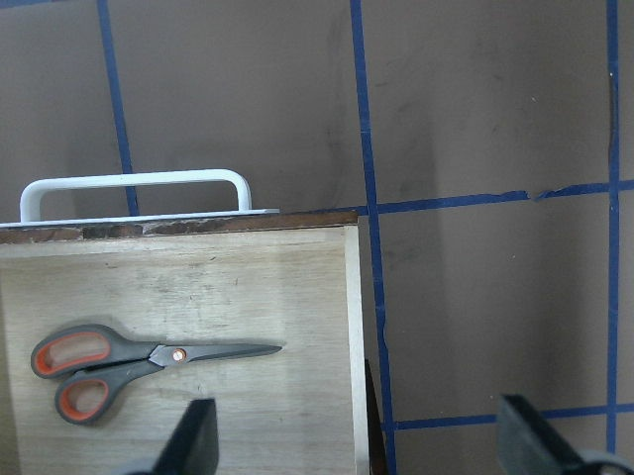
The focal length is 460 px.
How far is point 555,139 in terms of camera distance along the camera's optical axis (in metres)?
0.449

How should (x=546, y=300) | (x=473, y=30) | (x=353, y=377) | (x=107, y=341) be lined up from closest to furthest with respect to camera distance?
(x=353, y=377) < (x=107, y=341) < (x=473, y=30) < (x=546, y=300)

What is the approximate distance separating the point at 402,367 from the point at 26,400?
35.2 cm

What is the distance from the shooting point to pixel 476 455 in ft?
1.659

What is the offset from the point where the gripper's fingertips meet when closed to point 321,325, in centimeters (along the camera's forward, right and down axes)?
(20.6, -1.2, 1.2)

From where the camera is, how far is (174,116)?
45.8 cm

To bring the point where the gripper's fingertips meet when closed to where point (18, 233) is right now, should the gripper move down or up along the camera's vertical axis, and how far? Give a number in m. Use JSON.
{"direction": "up", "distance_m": 0.061}

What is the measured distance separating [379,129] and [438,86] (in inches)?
2.71

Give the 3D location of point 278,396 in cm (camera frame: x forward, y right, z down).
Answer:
(36.9, -3.5, 13.0)

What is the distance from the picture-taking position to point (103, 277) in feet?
1.217

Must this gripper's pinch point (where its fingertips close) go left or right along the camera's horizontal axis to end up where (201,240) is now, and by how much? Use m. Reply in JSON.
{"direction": "left", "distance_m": 0.095}

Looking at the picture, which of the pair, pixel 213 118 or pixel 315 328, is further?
pixel 213 118

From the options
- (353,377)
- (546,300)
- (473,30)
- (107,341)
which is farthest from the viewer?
(546,300)

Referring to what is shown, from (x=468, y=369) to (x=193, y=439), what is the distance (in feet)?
1.399

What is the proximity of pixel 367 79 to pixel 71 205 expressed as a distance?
329 mm

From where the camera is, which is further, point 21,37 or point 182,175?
point 21,37

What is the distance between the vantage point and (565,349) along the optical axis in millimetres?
483

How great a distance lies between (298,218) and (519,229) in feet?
0.899

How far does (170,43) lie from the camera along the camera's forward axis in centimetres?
44.7

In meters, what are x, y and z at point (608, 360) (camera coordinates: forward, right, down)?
(0.484, 0.304, 0.134)

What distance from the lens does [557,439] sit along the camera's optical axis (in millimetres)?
115

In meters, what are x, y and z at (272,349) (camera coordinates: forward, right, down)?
(0.363, -0.039, 0.092)

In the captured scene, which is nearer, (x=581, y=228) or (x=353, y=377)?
(x=353, y=377)

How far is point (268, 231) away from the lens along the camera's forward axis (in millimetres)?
300

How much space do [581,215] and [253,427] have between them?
37.3cm

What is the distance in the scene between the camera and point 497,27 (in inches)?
17.11

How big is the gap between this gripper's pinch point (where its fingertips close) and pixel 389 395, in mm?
363
